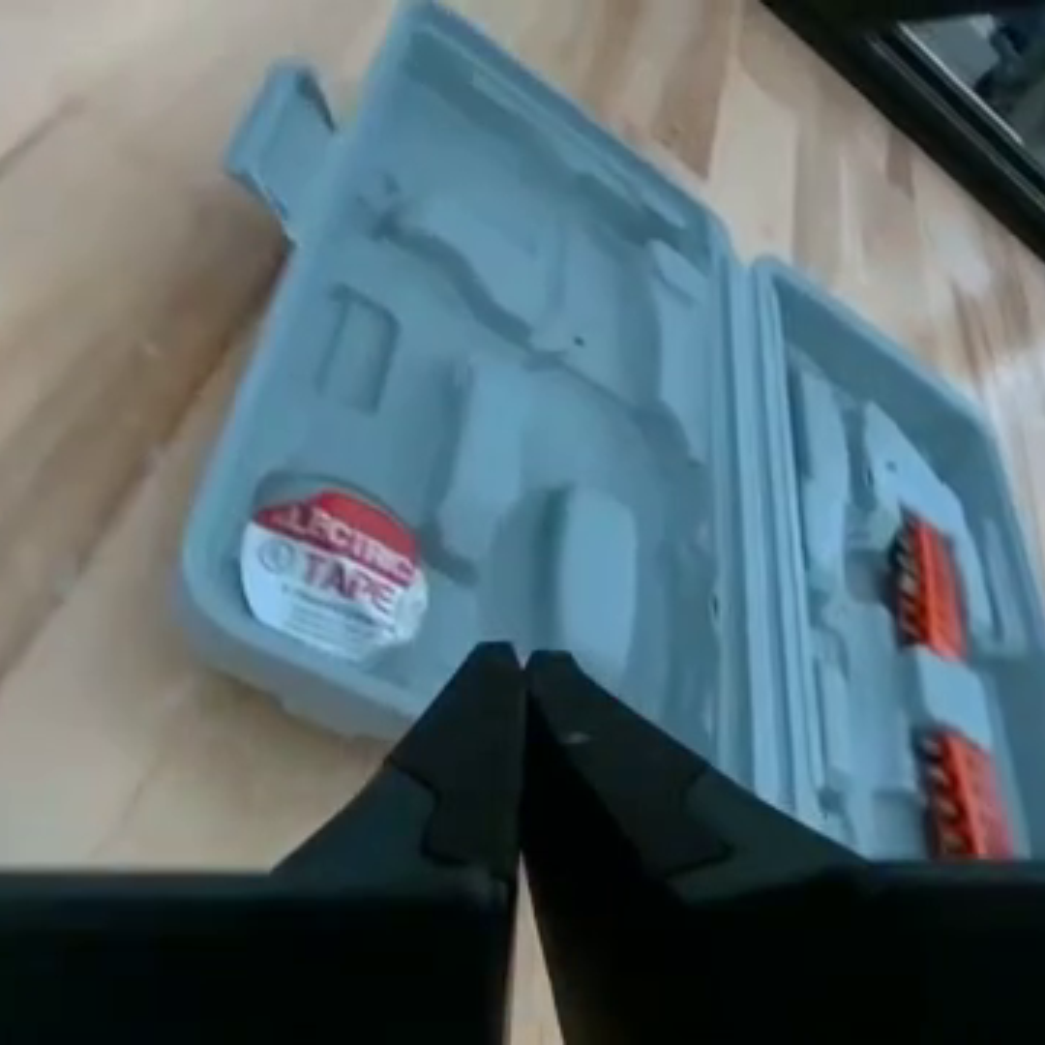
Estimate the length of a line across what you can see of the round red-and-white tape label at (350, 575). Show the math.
Real size: about 3.4 cm
Opposite edges: (243, 539), (424, 600)
Size in the image = sqrt((424 - 243)^2 + (600 - 539)^2) = 191 px
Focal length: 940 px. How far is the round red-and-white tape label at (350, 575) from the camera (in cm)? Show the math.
Distance from the camera = focal length * real size / size in the image = 940 * 3.4 / 191 = 16.7 cm
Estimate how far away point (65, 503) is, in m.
0.161
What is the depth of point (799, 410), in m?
0.279
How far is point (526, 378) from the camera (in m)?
0.228
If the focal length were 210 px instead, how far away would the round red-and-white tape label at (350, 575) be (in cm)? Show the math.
Distance from the camera = focal length * real size / size in the image = 210 * 3.4 / 191 = 3.7 cm
